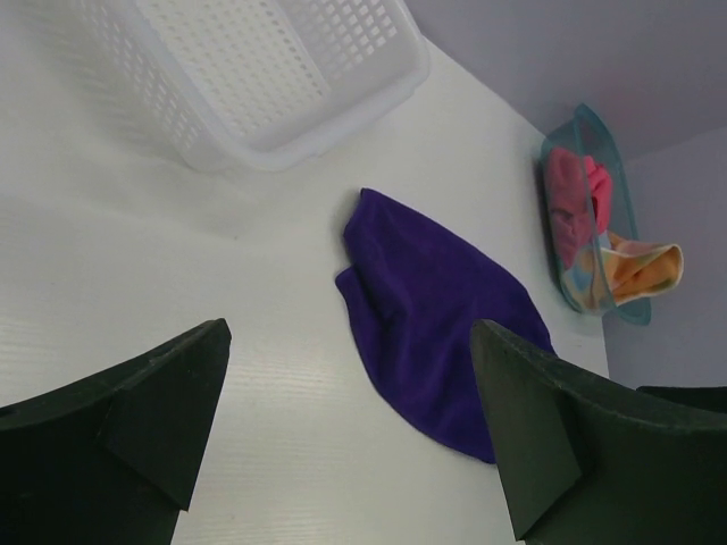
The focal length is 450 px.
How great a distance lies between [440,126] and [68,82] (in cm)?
42.2

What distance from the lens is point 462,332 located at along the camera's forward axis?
19.98 inches

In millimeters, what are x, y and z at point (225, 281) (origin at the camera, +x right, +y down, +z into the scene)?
(-109, 2, 343)

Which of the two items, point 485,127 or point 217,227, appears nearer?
point 217,227

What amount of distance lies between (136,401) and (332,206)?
13.99 inches

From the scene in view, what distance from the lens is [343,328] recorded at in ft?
1.338

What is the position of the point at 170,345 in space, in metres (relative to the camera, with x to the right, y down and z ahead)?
(-0.052, 0.018, 0.117)

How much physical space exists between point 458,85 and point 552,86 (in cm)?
17.6

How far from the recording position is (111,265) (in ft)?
0.959

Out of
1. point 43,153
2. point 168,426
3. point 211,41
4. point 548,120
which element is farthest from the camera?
point 548,120

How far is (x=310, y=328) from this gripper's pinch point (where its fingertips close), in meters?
0.240

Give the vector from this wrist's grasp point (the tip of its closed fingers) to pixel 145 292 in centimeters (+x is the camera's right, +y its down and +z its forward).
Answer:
(-14.5, -0.7, 15.3)

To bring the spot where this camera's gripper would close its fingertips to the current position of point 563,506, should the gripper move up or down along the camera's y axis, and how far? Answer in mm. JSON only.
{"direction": "down", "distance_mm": 27}

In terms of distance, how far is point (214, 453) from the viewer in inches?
12.13

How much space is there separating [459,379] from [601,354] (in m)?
0.413

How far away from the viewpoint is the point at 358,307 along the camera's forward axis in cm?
42.0

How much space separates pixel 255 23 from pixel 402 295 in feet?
0.974

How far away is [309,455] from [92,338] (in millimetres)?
182

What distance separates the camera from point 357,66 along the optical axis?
0.439 meters

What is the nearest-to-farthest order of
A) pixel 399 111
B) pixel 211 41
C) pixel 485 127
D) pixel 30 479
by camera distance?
1. pixel 30 479
2. pixel 211 41
3. pixel 399 111
4. pixel 485 127

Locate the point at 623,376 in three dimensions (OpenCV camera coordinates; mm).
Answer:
(472, 179, 811)

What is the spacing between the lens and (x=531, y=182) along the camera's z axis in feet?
2.395

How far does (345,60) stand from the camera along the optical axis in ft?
1.446

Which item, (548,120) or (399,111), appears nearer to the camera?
(399,111)

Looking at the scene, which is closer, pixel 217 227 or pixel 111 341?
pixel 111 341

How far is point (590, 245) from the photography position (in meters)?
0.660

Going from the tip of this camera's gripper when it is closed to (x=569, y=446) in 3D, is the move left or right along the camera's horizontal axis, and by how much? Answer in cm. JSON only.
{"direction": "right", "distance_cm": 4.3}
